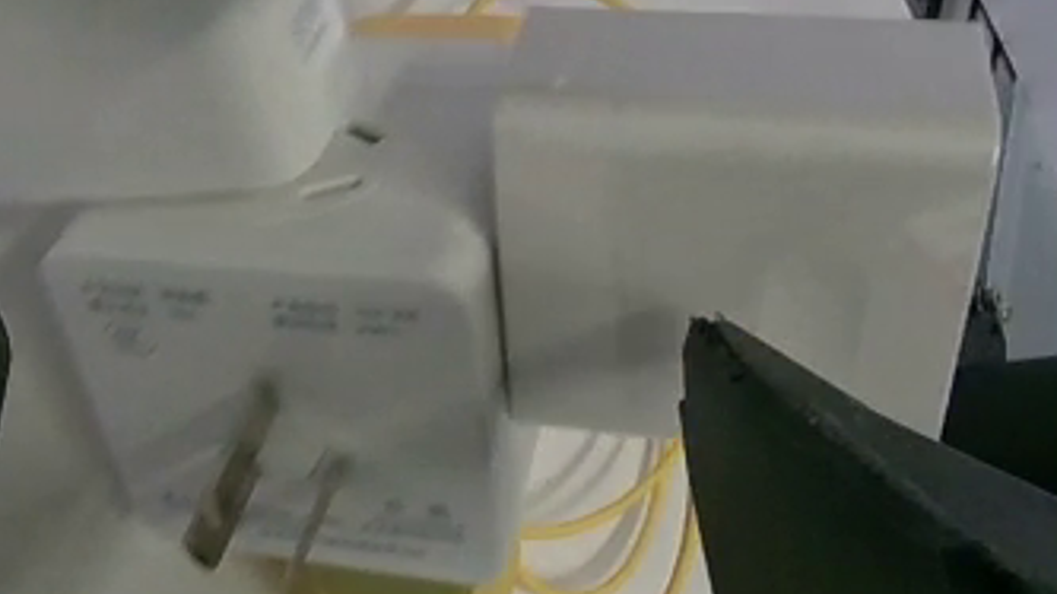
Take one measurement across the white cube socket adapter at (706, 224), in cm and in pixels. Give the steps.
Real size ~ 5.4 cm
Edges: (500, 219), (985, 232)
Size in the image = sqrt((985 - 500)**2 + (232 - 219)**2) = 485 px
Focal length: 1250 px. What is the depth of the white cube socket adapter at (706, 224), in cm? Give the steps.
Depth = focal length * real size / size in the image = 1250 * 5.4 / 485 = 13.9 cm
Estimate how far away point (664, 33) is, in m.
0.151
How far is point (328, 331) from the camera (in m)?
0.155
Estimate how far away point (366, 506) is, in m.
0.173
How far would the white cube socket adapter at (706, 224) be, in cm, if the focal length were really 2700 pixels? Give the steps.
Depth = focal length * real size / size in the image = 2700 * 5.4 / 485 = 30.1 cm
